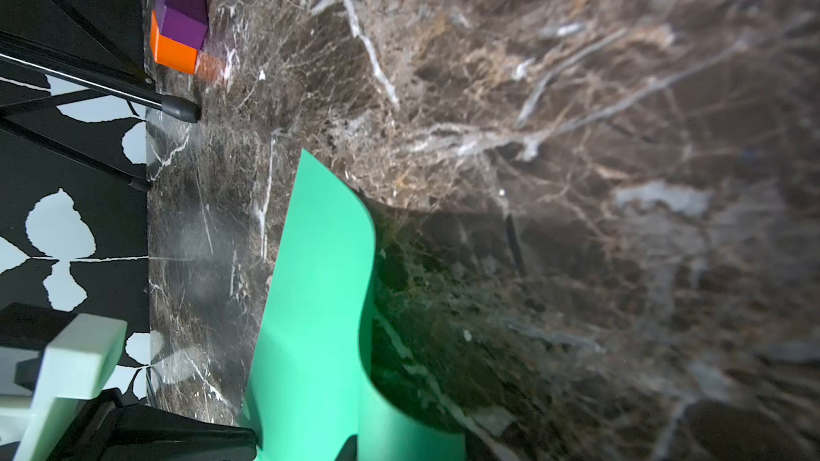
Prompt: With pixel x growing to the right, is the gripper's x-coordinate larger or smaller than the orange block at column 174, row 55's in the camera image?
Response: larger

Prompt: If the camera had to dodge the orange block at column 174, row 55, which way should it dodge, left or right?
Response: right

